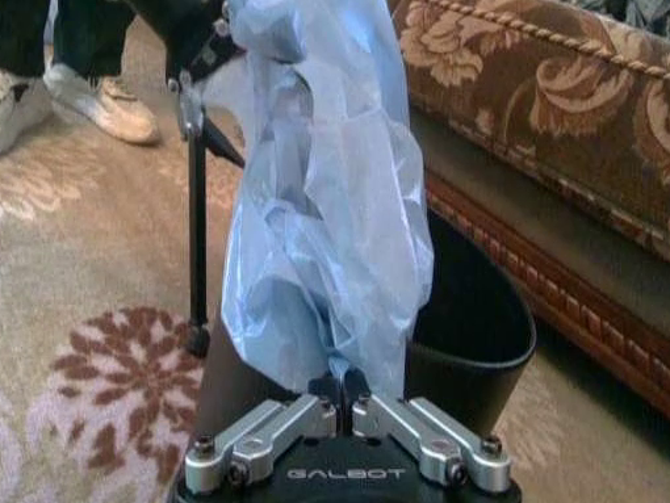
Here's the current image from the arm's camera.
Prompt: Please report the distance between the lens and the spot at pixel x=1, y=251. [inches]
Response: Depth: 20.1 inches.

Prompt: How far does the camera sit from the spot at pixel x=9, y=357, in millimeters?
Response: That's 414 millimeters.

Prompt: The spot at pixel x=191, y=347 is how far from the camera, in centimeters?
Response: I'd say 53.1 centimeters.

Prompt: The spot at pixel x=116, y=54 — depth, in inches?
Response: The depth is 34.9 inches.

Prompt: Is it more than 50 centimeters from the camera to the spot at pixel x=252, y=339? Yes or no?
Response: No

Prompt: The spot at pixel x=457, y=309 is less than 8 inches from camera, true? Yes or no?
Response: No

